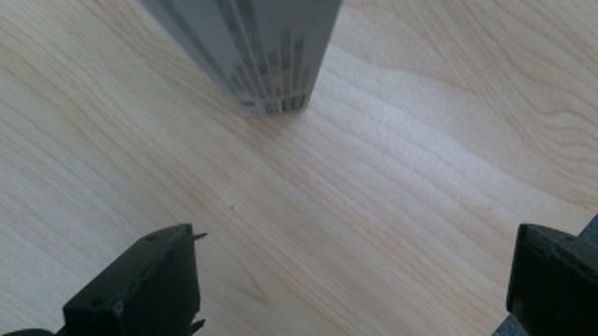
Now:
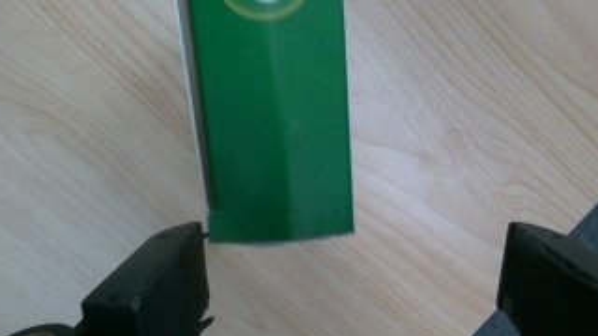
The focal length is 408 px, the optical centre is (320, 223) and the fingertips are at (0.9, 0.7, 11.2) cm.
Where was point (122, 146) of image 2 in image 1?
[83, 77]
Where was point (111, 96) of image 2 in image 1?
[68, 16]
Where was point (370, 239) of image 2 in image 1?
[390, 186]
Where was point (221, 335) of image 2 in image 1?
[215, 310]
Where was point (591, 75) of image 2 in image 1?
out of view
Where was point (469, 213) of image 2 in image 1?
[509, 150]
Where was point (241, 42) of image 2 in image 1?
out of view
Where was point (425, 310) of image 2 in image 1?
[460, 273]
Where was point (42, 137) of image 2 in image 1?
out of view
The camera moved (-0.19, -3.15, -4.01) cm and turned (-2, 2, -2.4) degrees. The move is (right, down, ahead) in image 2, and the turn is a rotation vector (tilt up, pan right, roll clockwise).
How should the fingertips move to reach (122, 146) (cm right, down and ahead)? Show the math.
Same point in image 1: (83, 77)
Lens distortion: small
Corrected for the turn = (83, 77) rotated by (2, -2, 2.4) degrees = (67, 47)
Parallax in y = 47 − 146 = -99 px
Pixels from centre = 47 − 223 = -176 px
Depth = (focal length × move down − pixels from centre × move ahead) / parallax = (408 × (-3.15) − (-176) × (-4.01)) / (-99) = (-1285.2 − 705.76) / (-99) = -1990.96 / (-99) = 20.1 cm
Right of the camera = (x − centre x) × depth / focal length = (122 − 320) × 20.1 / 408 = -9.8 cm
Down from the camera = (y − centre y) × depth / focal length = (146 − 223) × 20.1 / 408 = -3.8 cm
Offset = (right, down, depth) − fingertips = (-9.8, -3.8, 20.1) − (0.9, 0.7, 11.2) = (-10.7, -4.5, 8.9) cm
Between the fingers? no
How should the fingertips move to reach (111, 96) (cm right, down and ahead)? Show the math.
Same point in image 1: (68, 16)
Lens distortion: small
Corrected for the turn = (68, 16) rotated by (2, -2, 2.4) degrees = (52, -18)
Parallax in y = -18 − 96 = -114 px
Pixels from centre = -18 − 223 = -241 px
Depth = (focal length × move down − pixels from centre × move ahead) / parallax = (408 × (-3.15) − (-241) × (-4.01)) / (-114) = (-1285.2 − 966.41) / (-114) = -2251.61 / (-114) = 19.8 cm
Right of the camera ≈ -10.3 cm
Down from the camera ≈ -6.3 cm
Offset = (right, down, depth) − fingertips = (-10.3, -6.3, 19.8) − (0.9, 0.7, 11.2) = (-11.2, -7.0, 8.6) cm
Between the fingers? no
